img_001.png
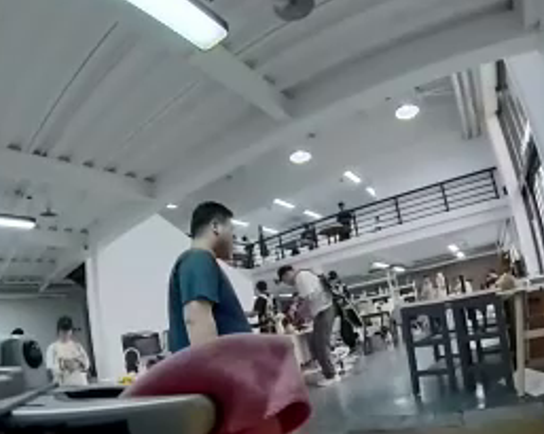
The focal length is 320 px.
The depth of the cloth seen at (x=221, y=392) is 0.17 metres.
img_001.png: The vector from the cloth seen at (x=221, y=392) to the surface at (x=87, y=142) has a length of 3.23 metres.
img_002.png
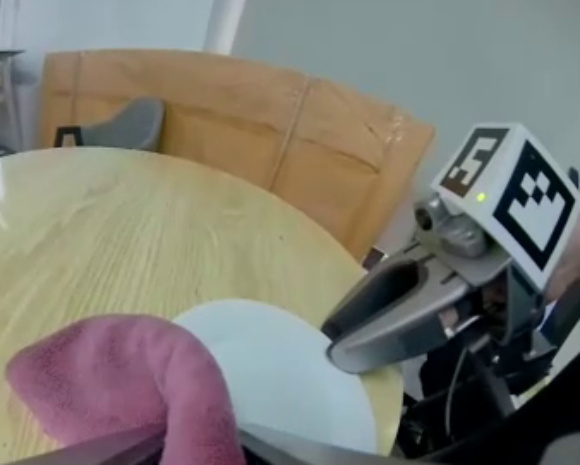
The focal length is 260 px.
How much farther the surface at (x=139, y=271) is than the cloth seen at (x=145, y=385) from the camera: 0.11 metres.
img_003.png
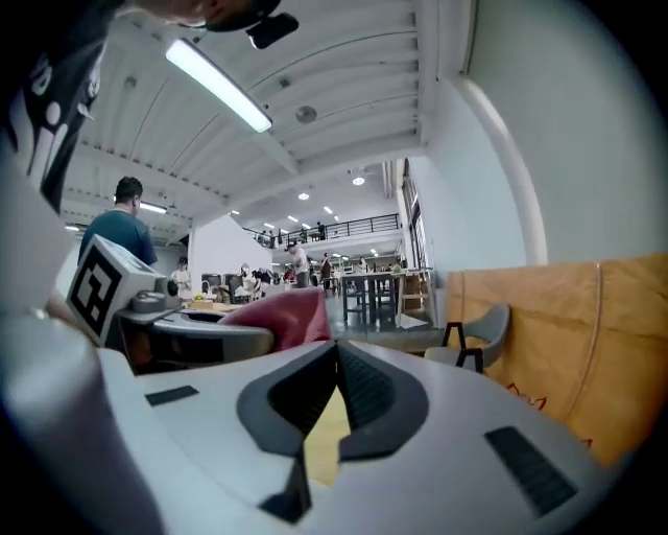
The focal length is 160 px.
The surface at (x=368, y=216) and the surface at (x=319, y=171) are 3.40 metres apart.
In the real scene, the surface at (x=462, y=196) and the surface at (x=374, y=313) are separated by 2.01 metres, point to point.
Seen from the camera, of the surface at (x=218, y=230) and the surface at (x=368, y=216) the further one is the surface at (x=368, y=216).
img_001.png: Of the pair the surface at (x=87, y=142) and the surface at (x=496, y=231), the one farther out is the surface at (x=496, y=231).
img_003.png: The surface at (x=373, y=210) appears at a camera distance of 5.17 metres.
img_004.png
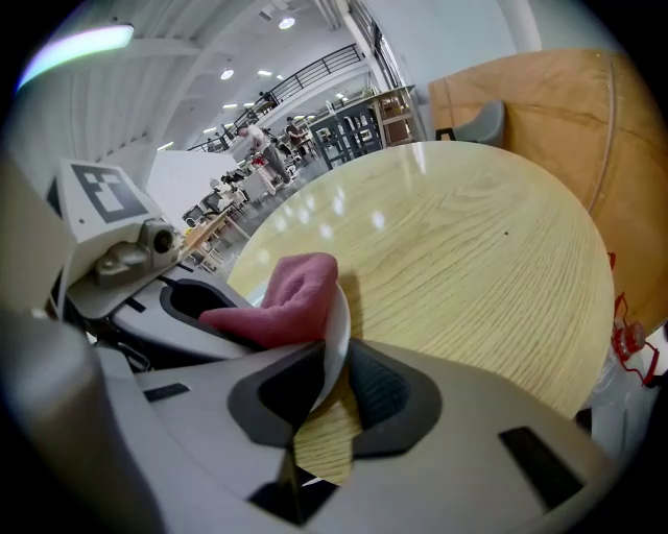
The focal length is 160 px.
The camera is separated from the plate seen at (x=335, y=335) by 0.12 metres.
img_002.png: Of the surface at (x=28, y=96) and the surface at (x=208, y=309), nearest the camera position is the surface at (x=208, y=309).
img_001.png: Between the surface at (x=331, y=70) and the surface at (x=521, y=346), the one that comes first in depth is the surface at (x=521, y=346).
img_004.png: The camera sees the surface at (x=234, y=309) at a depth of 0.10 metres.
